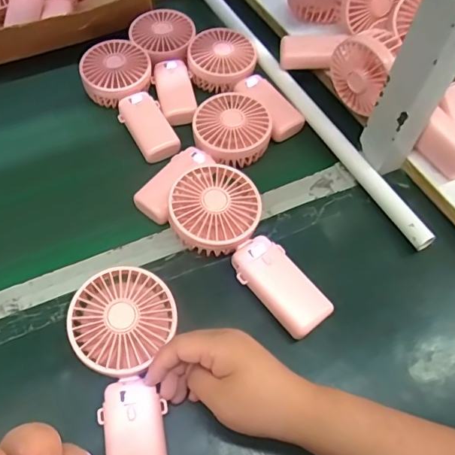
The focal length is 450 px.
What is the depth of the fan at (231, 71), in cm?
57.8
